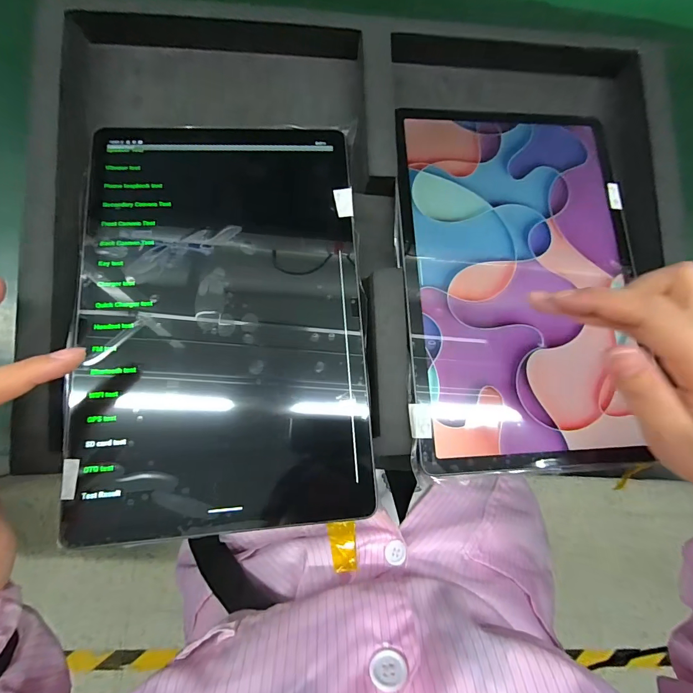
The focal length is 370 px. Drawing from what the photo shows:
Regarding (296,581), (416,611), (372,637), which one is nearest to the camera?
(372,637)

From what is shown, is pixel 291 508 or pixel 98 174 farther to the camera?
pixel 98 174

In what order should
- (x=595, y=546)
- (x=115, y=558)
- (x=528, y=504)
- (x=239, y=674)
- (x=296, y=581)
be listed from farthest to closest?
(x=595, y=546) > (x=115, y=558) > (x=528, y=504) > (x=296, y=581) > (x=239, y=674)

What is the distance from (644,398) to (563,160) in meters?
0.186

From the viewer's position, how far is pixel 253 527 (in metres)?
0.202

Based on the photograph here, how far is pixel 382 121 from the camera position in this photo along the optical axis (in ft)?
0.813

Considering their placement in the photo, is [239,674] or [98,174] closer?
[239,674]

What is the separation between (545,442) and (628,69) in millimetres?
281

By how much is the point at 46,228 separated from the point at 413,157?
0.781 ft

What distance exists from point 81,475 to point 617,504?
1.273m

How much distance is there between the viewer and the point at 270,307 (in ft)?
0.745

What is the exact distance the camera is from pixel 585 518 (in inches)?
43.28

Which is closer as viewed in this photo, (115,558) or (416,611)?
(416,611)

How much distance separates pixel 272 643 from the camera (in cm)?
20.1

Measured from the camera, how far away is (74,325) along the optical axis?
0.708ft

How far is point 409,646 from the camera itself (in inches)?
8.08

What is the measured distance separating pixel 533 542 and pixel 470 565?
0.351 ft

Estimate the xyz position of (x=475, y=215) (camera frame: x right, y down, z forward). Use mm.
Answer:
(90, -91, 257)

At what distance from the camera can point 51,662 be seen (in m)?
0.226

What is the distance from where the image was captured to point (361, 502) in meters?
0.208

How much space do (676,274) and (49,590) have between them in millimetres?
1204

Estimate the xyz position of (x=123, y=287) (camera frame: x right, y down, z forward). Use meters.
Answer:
(-0.134, -0.036, 0.223)

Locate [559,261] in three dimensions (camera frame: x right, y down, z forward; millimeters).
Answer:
(147, -59, 255)
